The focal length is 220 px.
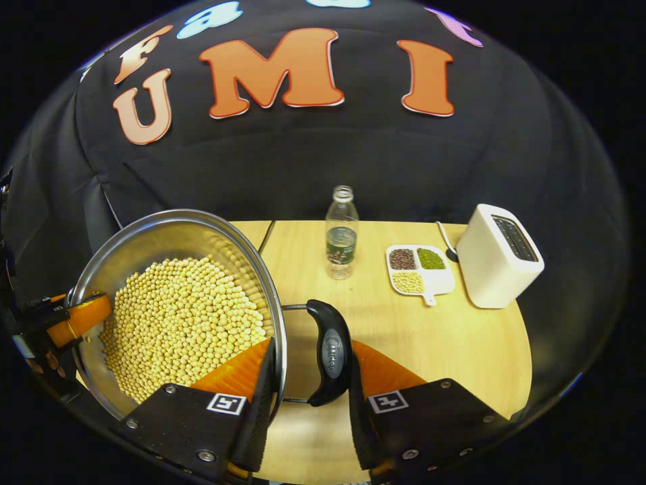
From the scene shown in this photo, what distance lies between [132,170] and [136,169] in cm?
1.9

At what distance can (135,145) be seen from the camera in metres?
0.485

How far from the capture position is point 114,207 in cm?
61.9

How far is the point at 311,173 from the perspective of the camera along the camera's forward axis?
65.7 centimetres

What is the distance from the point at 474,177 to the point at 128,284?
866mm

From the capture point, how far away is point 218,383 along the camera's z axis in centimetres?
7.6

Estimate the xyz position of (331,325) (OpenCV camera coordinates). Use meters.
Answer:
(0.006, 0.054, 0.121)

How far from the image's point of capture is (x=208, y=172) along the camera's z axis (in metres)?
0.640

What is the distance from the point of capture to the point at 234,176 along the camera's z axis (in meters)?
0.660

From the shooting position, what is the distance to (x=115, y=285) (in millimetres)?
175

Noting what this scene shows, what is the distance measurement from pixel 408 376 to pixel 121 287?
0.307 meters

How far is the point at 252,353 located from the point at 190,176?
0.749m

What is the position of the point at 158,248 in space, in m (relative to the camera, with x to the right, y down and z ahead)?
(-0.188, 0.003, 0.204)

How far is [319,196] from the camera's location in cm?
70.8

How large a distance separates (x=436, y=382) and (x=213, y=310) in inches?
7.58

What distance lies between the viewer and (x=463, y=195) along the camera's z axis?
61.4cm

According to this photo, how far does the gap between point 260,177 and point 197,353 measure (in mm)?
631

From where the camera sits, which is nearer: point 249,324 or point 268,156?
point 249,324

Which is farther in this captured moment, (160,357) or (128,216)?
(128,216)

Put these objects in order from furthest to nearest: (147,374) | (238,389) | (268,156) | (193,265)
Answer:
(268,156), (193,265), (147,374), (238,389)

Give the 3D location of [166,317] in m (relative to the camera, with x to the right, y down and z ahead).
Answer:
(-0.159, 0.084, 0.172)

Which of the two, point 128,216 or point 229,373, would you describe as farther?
point 128,216

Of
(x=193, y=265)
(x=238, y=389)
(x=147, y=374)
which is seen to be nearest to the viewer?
(x=238, y=389)
